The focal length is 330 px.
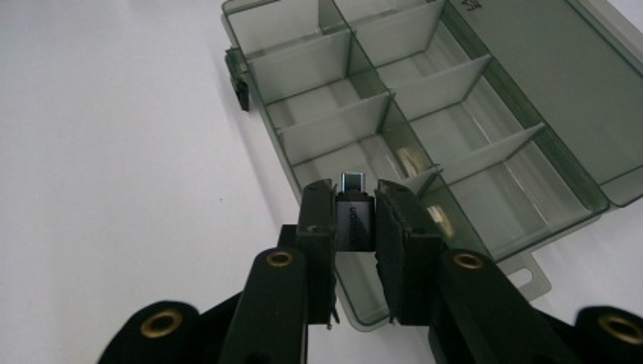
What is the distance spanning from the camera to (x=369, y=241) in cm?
9.2

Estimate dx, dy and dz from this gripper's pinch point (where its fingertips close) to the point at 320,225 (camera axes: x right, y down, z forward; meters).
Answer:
(-0.009, 0.003, -0.038)

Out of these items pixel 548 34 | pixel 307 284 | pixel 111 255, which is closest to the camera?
pixel 307 284

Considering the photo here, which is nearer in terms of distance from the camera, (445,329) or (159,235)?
(445,329)

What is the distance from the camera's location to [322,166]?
20.2 cm

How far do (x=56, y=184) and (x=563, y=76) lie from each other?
339 mm

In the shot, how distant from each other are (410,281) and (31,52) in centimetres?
30.7

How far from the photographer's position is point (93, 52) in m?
0.24

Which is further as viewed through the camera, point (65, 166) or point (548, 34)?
point (548, 34)

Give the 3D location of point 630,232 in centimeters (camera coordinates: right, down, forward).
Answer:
(17.8, 2.9, 18.9)

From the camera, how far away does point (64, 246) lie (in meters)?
0.18

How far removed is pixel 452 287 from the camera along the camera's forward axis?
2.40 inches

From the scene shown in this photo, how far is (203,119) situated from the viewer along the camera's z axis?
21.7cm

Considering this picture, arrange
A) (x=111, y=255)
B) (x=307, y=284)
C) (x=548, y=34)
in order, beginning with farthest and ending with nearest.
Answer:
(x=548, y=34) → (x=111, y=255) → (x=307, y=284)

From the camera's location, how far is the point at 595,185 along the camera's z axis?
155mm

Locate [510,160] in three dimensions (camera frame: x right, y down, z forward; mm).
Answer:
(116, -13, 201)

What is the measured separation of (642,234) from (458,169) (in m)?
0.12

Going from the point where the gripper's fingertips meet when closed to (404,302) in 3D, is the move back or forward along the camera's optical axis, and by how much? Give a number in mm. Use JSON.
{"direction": "back", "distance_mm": 39}

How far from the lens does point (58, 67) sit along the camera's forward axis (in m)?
0.23

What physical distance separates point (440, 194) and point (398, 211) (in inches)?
3.63

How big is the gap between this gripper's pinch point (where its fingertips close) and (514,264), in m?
0.09

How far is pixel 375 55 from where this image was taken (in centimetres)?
21.9

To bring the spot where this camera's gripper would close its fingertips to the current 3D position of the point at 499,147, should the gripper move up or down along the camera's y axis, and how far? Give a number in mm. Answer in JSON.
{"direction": "up", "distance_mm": 24}

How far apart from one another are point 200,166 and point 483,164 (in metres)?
0.17

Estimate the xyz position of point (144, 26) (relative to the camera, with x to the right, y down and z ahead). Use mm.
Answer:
(-134, -118, 248)

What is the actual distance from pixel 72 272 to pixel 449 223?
0.20 m
